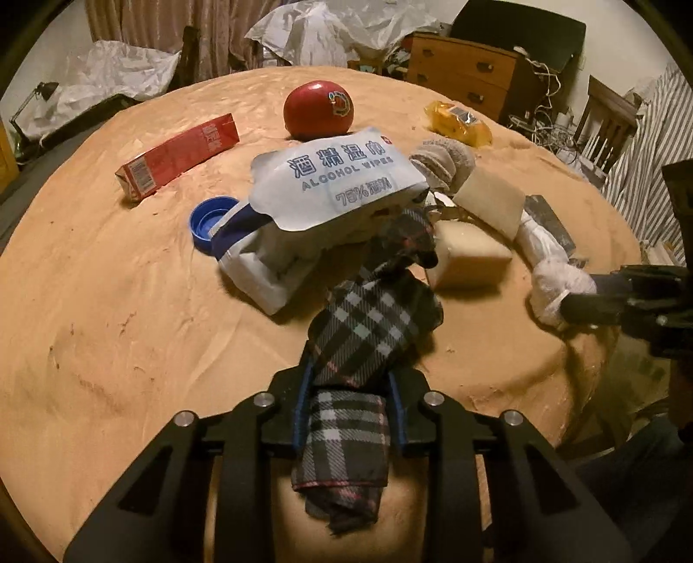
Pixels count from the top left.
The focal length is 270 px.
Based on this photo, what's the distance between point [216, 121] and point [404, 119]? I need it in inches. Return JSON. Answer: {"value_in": 10.1}
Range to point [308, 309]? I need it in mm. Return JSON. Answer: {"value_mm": 130}
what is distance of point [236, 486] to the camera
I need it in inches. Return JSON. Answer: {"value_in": 1.6}
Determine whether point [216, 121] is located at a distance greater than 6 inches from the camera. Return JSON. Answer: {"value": true}
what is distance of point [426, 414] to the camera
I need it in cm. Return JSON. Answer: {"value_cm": 7.1}
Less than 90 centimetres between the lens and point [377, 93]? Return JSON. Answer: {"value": true}
